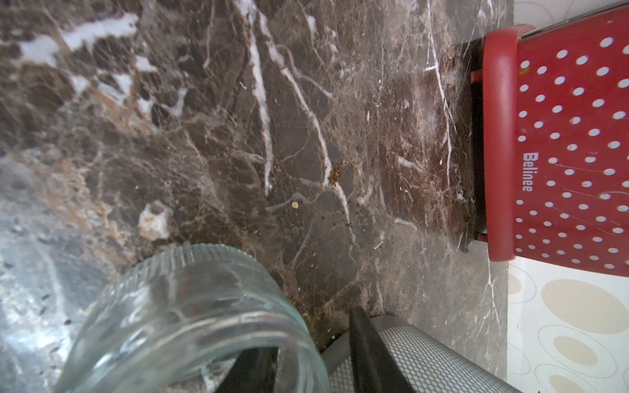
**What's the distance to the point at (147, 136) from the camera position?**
0.10 metres

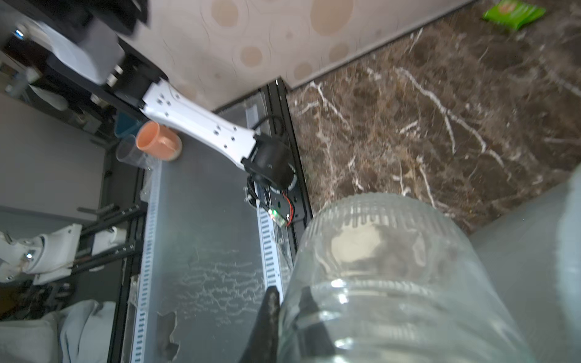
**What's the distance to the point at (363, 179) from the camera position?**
0.43 metres

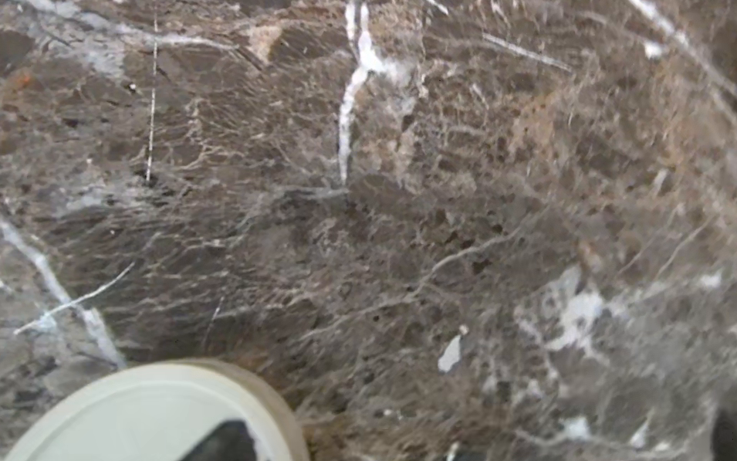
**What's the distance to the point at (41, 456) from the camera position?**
0.16 metres

